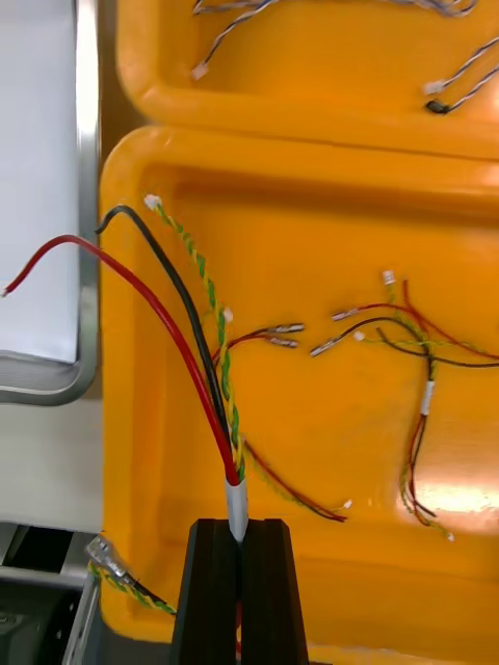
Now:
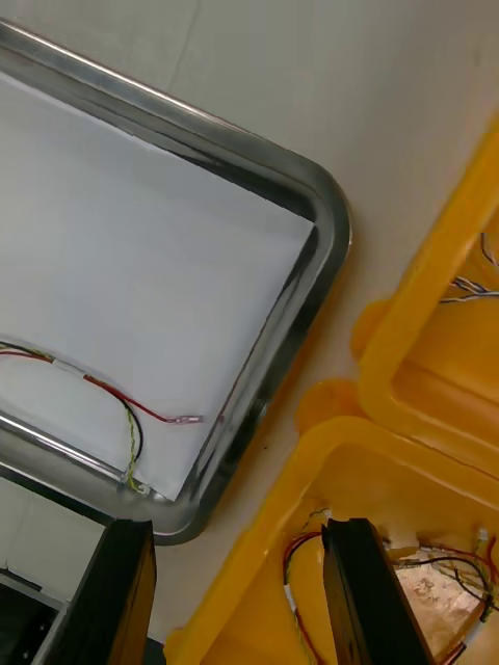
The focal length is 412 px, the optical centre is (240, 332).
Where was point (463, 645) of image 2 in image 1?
[423, 416]
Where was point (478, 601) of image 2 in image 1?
[419, 360]
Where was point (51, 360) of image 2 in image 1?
out of view
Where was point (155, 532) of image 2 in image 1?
[56, 390]
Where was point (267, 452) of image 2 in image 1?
hidden
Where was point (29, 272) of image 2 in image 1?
out of view
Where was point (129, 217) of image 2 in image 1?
out of view
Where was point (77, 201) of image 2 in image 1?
out of view
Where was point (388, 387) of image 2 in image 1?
[156, 75]
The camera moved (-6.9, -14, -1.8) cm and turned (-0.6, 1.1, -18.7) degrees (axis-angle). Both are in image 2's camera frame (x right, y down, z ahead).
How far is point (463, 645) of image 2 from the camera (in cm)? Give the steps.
In image 1: (423, 416)
Lens distortion: too large to triangulate
Depth ≈ 29.6 cm
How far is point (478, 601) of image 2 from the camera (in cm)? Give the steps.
In image 1: (419, 360)
Lens distortion: small
Without the rotation = (419, 360) rotated by (0.6, -1.1, 18.7) degrees = (392, 410)
Shift in y = 410 - 601 = -191 px
Pixels from centre = 410 - 332 = 78 px
Depth = (focal length · move down - pixels from centre · move ahead) / shift = (412 · (-14) - 78 · (-1.8)) / (-191) = (-5768 - (-140.4)) / (-191) = -5627.6 / (-191) = 29.5 cm
